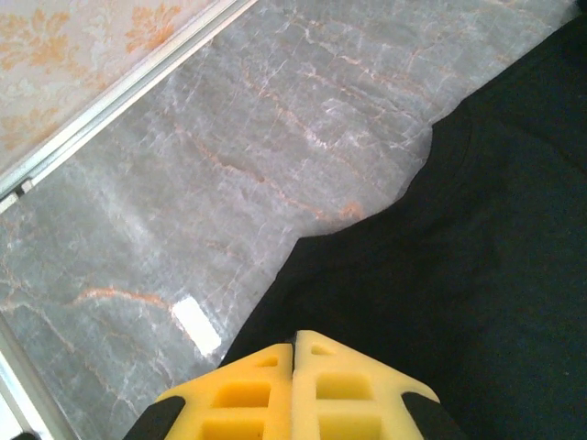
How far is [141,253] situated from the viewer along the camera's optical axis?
27.5cm

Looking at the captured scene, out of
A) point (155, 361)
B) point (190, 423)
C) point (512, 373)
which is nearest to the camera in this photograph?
point (190, 423)

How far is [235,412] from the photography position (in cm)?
6.3

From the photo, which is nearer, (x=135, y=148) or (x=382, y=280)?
(x=382, y=280)

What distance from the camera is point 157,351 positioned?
270 millimetres

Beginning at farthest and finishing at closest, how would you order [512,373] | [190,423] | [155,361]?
[155,361] → [512,373] → [190,423]

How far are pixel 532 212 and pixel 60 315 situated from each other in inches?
13.89

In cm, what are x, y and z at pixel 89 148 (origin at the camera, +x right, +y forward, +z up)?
(-15.9, 28.5, 5.7)

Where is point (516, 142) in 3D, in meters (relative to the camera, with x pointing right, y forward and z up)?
(0.152, 0.238, 0.052)

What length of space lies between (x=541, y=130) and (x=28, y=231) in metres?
0.387

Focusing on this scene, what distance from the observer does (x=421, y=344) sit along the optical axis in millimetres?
244

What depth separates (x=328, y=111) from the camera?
26.1 centimetres

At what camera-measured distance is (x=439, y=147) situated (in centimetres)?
24.4

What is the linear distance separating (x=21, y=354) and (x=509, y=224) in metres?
0.379

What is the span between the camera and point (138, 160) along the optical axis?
279 mm

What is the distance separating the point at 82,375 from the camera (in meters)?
0.277

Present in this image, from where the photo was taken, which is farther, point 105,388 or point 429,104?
point 105,388

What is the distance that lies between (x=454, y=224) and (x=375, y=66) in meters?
0.125

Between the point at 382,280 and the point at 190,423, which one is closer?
the point at 190,423

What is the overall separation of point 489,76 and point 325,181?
134 millimetres

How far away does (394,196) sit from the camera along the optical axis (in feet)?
0.837

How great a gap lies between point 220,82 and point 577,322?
29.6 centimetres

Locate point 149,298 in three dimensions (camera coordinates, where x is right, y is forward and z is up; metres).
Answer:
(-0.106, 0.273, -0.059)
